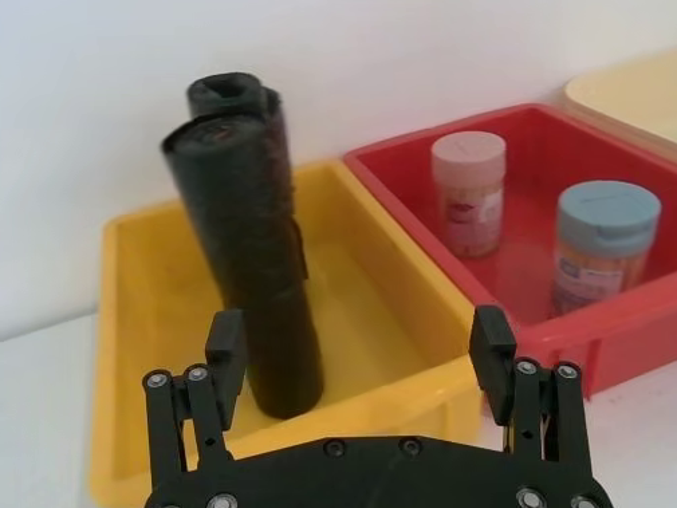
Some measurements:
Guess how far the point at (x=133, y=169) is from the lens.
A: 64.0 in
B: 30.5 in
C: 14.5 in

C

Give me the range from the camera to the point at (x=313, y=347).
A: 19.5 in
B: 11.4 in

B

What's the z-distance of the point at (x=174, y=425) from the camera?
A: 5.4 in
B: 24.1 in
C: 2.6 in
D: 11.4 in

A

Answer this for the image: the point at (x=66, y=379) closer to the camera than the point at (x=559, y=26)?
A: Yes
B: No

A

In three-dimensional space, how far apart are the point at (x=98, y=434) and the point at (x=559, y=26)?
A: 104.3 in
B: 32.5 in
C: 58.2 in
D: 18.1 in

D

